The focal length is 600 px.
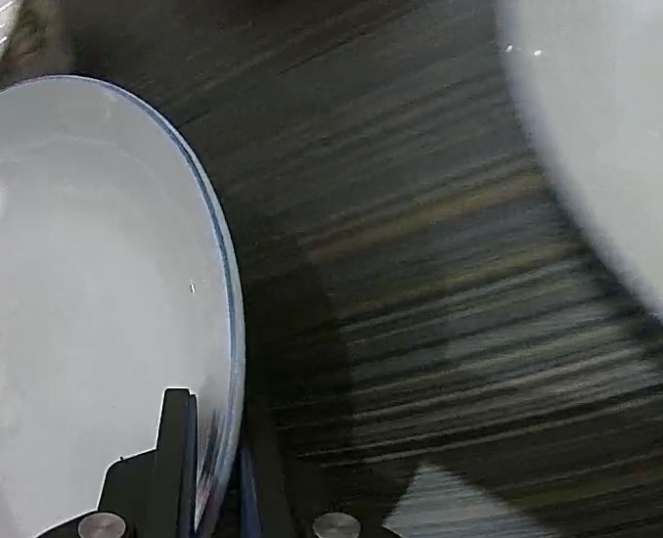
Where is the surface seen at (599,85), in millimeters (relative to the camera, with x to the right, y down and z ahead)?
(61, -39, 119)

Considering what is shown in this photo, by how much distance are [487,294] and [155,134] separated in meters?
0.089

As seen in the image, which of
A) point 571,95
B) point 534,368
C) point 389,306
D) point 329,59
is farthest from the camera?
point 329,59

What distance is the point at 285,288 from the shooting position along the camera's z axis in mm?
174

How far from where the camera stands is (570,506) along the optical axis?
0.126 m

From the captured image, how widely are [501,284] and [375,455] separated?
0.054 metres

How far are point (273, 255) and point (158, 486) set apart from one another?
9.8cm

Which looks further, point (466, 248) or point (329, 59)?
point (329, 59)

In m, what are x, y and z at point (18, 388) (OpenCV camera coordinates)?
(-0.097, 0.039, 0.168)

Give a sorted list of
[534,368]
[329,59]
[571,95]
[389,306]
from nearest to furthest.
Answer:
[571,95]
[534,368]
[389,306]
[329,59]

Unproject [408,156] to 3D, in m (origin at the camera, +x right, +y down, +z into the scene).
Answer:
(0.022, -0.031, 0.162)

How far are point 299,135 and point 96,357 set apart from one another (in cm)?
9.0

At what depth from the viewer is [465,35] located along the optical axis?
16.0cm

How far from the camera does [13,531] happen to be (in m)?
0.151

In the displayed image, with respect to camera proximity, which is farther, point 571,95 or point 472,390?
point 472,390

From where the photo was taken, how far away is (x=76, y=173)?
0.524ft

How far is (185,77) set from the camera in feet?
0.691

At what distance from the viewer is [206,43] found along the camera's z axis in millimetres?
208

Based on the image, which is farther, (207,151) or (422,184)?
(207,151)

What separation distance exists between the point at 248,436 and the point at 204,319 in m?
0.042

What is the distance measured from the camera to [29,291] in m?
0.170

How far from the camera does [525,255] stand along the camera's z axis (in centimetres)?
14.3

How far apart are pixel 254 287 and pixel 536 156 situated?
89 millimetres
